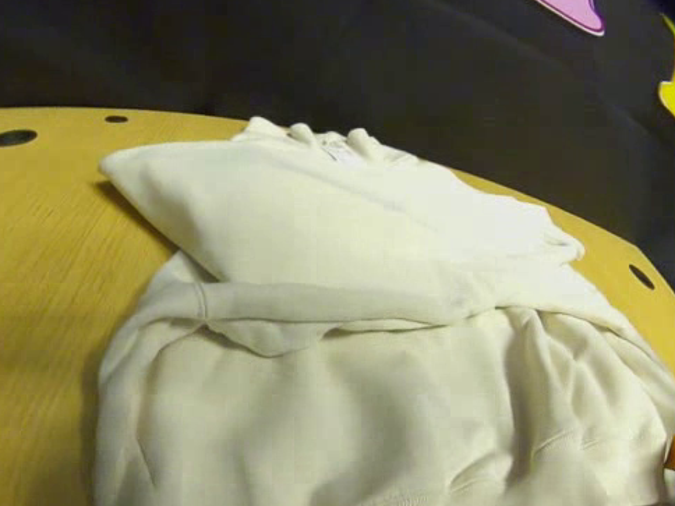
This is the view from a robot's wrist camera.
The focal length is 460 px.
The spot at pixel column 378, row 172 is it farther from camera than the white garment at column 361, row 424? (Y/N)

Y.

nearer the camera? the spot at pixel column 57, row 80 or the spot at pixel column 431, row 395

The spot at pixel column 431, row 395.

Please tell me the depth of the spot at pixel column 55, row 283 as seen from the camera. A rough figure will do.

Around 0.21 meters.

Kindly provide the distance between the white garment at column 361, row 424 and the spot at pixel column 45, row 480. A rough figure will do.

Around 0.13 meters.

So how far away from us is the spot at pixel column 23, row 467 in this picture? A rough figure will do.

Around 0.12 meters.

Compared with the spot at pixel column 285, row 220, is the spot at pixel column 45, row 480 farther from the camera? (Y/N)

N.

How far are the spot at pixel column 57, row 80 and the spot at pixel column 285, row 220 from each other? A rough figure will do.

Around 0.38 meters.

